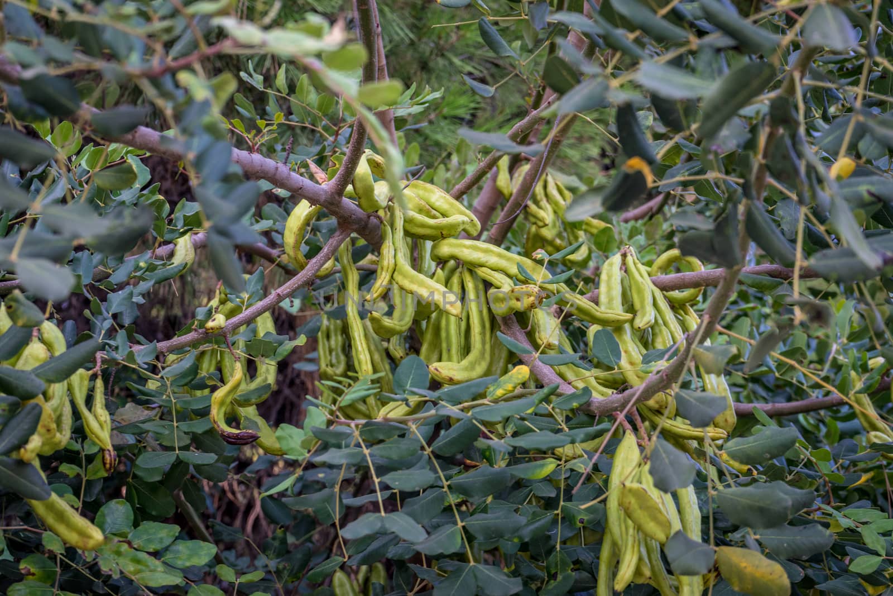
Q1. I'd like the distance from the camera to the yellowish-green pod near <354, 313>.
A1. 924 millimeters

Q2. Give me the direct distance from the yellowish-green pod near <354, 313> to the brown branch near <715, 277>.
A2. 350 millimeters

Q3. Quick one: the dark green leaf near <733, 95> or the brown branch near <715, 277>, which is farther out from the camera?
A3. the brown branch

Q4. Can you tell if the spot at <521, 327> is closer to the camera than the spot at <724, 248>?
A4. nope

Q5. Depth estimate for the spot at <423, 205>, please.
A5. 895 millimeters

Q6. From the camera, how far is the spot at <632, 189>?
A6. 623 millimeters

